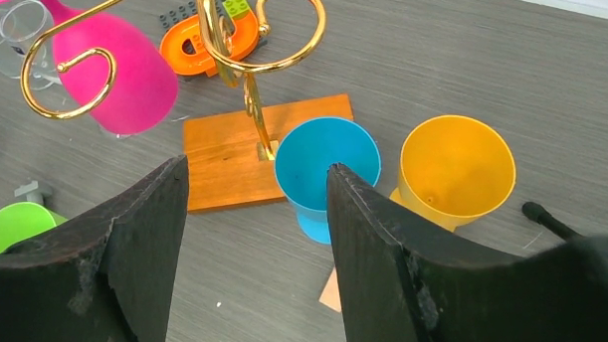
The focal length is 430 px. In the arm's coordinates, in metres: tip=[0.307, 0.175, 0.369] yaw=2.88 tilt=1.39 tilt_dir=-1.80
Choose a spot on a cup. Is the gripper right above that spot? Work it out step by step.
Cup: at (457, 173)
Going straight down, the gripper lands at: (315, 297)
Offset right in the picture ≈ 0.143 m
Offset up in the picture ≈ 0.094 m
Picture right, in the arm's axes = (cos(yaw), sin(yaw)) = (cos(2.88), sin(2.88)) = (-0.966, 0.259)
Picture up, in the arm's axes = (-sin(yaw), cos(yaw)) = (-0.259, -0.966)
Move = offset right * picture right + offset up * picture up = 0.143 * (-0.966, 0.259) + 0.094 * (-0.259, -0.966) = (-0.162, -0.054) m
New position = tip + move = (0.307, 0.175) + (-0.162, -0.054) = (0.145, 0.121) m
Distance to move = sqrt((-0.162)^2 + (-0.054)^2) = 0.171 m
Lined up (within 0.02 m)? 0.171 >= 0.02, so no
